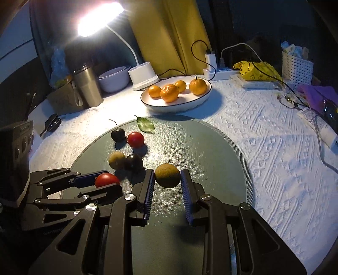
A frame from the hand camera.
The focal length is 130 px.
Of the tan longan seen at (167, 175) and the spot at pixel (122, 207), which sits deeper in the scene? tan longan seen at (167, 175)
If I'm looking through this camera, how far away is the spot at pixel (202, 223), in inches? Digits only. 2.5
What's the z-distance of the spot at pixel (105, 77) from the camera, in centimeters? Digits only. 41.2
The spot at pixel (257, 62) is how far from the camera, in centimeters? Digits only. 29.0
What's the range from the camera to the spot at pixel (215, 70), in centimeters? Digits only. 35.5
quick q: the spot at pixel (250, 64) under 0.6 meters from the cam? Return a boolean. True
